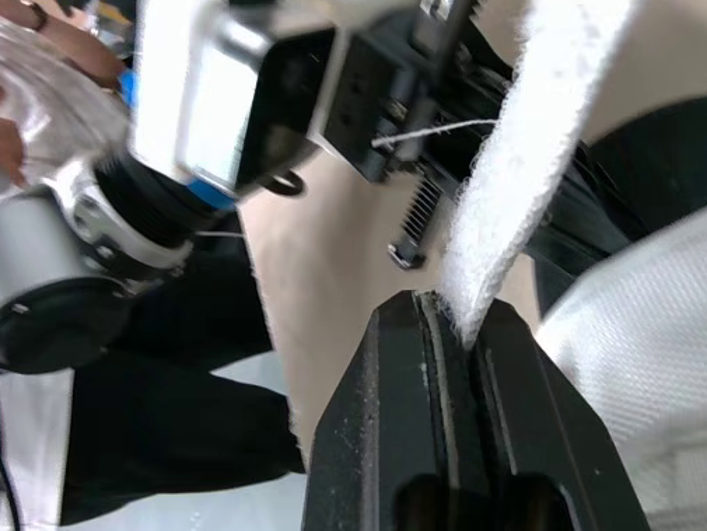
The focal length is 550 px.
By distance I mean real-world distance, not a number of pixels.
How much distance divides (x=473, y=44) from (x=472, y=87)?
0.062 ft

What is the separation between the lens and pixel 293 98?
5.41 inches

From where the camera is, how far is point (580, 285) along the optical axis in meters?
0.14

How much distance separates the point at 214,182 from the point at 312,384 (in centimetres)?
15.5

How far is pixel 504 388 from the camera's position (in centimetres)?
6.5

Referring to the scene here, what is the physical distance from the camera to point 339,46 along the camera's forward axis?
0.14 meters

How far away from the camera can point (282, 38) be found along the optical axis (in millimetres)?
118

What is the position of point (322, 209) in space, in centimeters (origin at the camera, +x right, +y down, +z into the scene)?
(-1.6, -3.0, 29.8)

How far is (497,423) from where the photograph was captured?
0.203 feet

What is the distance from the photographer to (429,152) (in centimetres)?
15.4

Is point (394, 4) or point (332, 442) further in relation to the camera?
point (394, 4)

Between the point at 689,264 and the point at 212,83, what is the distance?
0.366 ft

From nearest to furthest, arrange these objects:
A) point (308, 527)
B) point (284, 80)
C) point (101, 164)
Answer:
point (308, 527), point (284, 80), point (101, 164)

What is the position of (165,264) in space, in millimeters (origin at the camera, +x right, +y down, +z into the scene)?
(-86, -1, 260)

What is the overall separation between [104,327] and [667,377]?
0.24m

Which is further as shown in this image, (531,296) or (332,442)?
(531,296)

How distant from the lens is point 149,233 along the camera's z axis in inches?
9.68

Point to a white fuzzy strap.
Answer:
(557,88)
